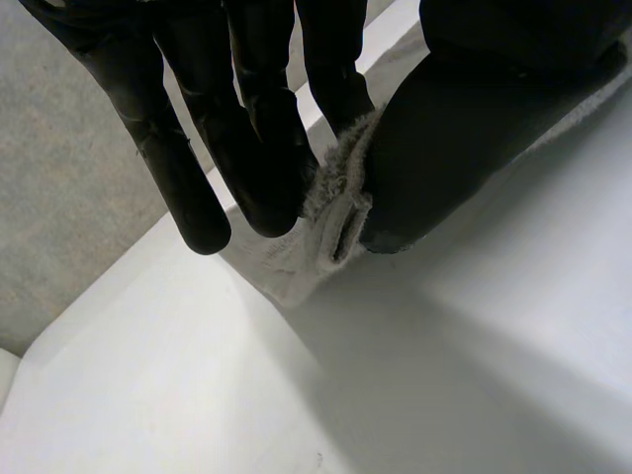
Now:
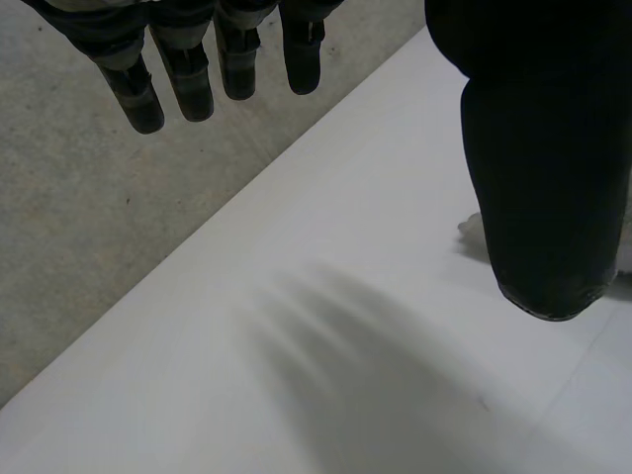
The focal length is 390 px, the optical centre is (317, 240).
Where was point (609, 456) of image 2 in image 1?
[469, 283]
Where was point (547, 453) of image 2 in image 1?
[431, 290]
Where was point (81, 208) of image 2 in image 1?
[96, 160]
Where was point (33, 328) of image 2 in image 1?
[60, 267]
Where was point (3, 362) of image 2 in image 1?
[37, 297]
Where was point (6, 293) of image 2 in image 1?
[36, 236]
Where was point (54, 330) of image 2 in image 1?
[79, 269]
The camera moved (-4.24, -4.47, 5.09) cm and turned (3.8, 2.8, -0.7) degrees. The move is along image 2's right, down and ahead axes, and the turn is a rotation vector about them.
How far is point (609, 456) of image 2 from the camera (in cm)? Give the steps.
In image 1: (469, 283)
Lens distortion: small
With the camera's turn undone = (469, 283) rotated by (-3.8, -2.8, 0.7) degrees = (448, 310)
Parallax in x = 448 − 609 = -161 px
Pixels from centre = 448 − 317 = 131 px
Depth = (focal length × move right − pixels from centre × move ahead) ÷ parallax = (390 × (-4.24) − 131 × 5.09) ÷ (-161) = (-1653.6 − 666.79) ÷ (-161) = -2320.39 ÷ (-161) = 14.4 cm
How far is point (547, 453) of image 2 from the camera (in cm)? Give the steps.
In image 1: (431, 290)
Lens distortion: small
With the camera's turn undone = (431, 290) rotated by (-3.8, -2.8, 0.7) degrees = (411, 317)
Parallax in x = 411 − 547 = -136 px
Pixels from centre = 411 − 317 = 94 px
Depth = (focal length × move right − pixels from centre × move ahead) ÷ parallax = (390 × (-4.24) − 94 × 5.09) ÷ (-136) = (-1653.6 − 478.46) ÷ (-136) = -2132.06 ÷ (-136) = 15.7 cm
